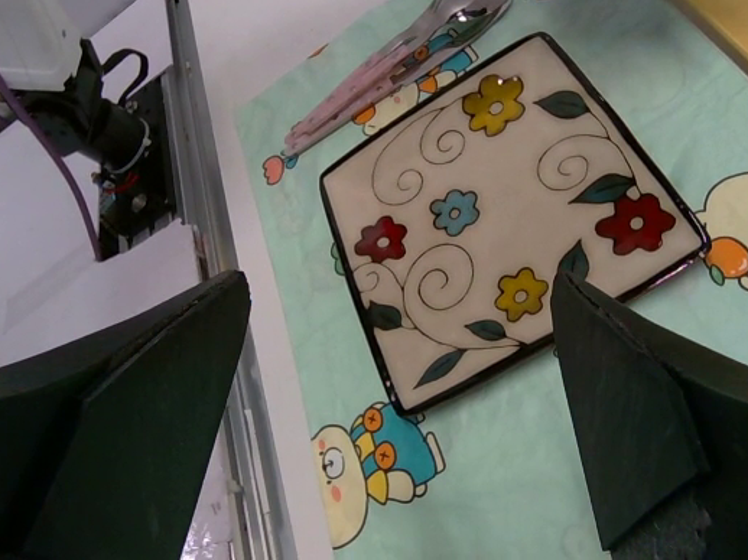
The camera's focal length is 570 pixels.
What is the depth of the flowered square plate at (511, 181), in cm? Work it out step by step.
True size: about 21.2 cm
Edges: (356, 301), (631, 136)
Size in pixels = sqrt((631 - 356)^2 + (301 - 136)^2) = 321 px
Depth = focal length * true size / size in pixels = 570 * 21.2 / 321 = 37.6 cm
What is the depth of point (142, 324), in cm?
10.0
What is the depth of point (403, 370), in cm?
36.0
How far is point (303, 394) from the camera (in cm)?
40.3
